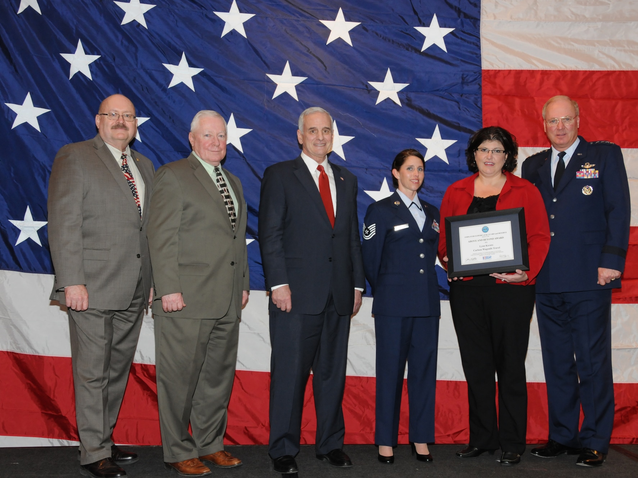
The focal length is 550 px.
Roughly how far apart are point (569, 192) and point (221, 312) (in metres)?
2.12

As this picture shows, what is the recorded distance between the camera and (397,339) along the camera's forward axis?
3075 millimetres

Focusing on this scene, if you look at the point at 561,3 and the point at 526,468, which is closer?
the point at 526,468

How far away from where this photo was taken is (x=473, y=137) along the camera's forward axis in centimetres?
328

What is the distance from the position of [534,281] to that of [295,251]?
135 centimetres

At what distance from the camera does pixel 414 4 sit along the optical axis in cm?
377

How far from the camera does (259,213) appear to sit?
300 cm

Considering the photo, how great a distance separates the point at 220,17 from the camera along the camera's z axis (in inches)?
145

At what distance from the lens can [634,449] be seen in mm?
3400

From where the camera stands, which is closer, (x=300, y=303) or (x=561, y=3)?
(x=300, y=303)

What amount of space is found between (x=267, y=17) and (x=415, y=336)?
7.66 ft

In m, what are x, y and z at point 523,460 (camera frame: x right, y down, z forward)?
(1.17, 1.27, 3.10)

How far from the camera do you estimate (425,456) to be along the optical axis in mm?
3091

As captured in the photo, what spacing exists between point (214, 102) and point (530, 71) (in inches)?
86.0

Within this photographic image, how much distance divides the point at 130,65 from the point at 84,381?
79.4 inches

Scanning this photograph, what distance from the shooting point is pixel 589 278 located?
10.2 ft

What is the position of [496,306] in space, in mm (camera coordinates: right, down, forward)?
(990, 375, 3018)

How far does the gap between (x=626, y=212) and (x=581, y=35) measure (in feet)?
4.72

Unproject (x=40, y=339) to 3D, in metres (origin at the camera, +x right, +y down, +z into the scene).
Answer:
(-1.76, 0.64, 3.50)

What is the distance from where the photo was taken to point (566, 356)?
3.20m

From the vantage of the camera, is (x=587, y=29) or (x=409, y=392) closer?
(x=409, y=392)
